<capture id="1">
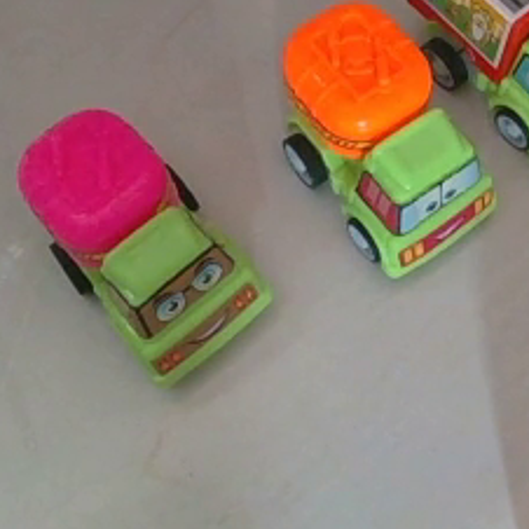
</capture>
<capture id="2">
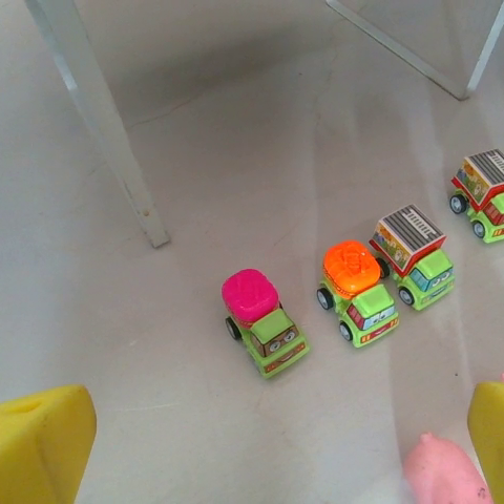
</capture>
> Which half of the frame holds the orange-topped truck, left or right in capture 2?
right
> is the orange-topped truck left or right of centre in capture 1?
right
